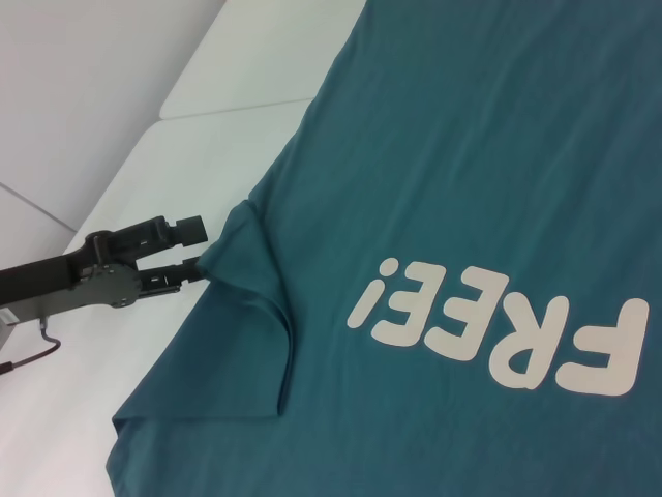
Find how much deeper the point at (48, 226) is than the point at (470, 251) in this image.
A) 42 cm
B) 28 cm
A) 42 cm

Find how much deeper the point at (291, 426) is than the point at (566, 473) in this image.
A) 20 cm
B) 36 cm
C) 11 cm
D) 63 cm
C) 11 cm

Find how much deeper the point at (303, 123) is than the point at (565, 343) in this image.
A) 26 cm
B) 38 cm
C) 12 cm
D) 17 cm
A) 26 cm

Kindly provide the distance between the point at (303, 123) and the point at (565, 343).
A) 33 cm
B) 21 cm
A) 33 cm

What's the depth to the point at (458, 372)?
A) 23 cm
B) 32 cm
B) 32 cm

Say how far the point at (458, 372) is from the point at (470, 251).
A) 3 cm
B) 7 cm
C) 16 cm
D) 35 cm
B) 7 cm

